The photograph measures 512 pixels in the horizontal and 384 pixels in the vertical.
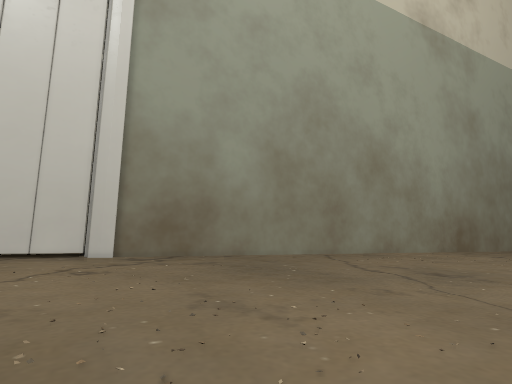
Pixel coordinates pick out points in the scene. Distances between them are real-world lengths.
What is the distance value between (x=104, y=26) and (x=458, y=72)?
1.513 m

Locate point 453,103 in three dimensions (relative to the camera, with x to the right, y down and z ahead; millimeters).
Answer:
(909, -407, 1379)

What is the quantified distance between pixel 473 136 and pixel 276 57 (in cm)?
109.1

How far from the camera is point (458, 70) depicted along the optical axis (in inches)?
56.26

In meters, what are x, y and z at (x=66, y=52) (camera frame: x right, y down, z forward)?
(-0.435, -0.320, 0.688)

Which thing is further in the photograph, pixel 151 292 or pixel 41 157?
pixel 41 157

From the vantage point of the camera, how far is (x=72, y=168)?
2.195ft

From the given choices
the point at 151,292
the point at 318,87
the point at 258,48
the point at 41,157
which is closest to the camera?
the point at 151,292

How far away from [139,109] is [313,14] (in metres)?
0.708

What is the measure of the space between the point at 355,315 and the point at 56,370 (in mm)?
200

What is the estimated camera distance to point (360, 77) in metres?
1.118

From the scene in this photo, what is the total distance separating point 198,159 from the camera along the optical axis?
2.627ft

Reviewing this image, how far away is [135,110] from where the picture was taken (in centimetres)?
74.1

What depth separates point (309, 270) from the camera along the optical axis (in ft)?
1.717

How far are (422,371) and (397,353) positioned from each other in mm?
21

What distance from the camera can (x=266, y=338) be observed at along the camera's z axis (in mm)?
183

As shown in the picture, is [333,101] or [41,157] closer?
[41,157]

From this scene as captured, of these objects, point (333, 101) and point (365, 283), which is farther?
point (333, 101)

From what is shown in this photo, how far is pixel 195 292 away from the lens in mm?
315

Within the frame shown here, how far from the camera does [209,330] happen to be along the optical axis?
0.641 feet

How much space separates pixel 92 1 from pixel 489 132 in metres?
1.749

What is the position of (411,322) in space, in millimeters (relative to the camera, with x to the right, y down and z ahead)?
(116, 98, 224)

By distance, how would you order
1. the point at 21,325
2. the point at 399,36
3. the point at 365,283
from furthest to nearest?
the point at 399,36
the point at 365,283
the point at 21,325
